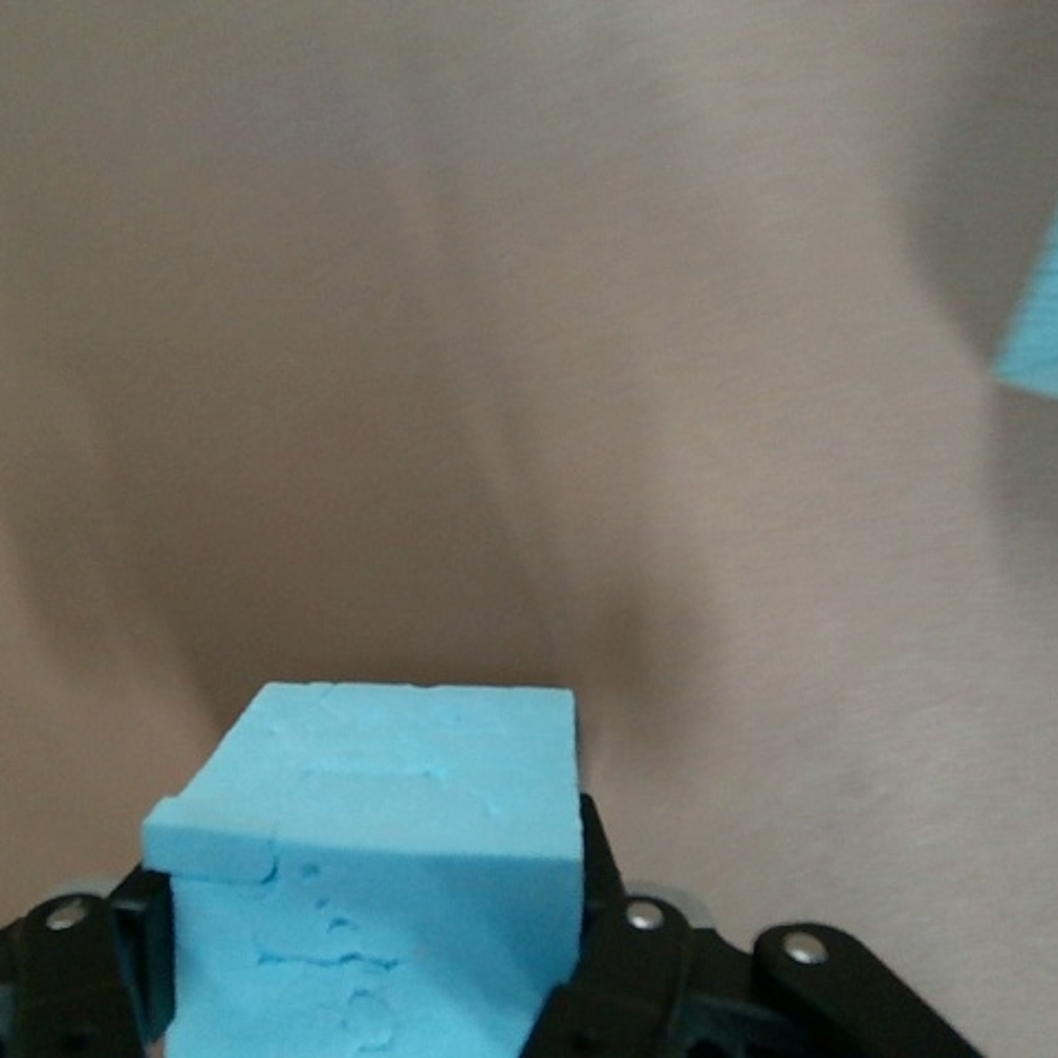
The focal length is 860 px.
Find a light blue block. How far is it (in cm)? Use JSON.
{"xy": [371, 847], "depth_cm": 11.2}
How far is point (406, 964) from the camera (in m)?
0.112
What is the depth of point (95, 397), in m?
0.184
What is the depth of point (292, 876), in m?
0.113
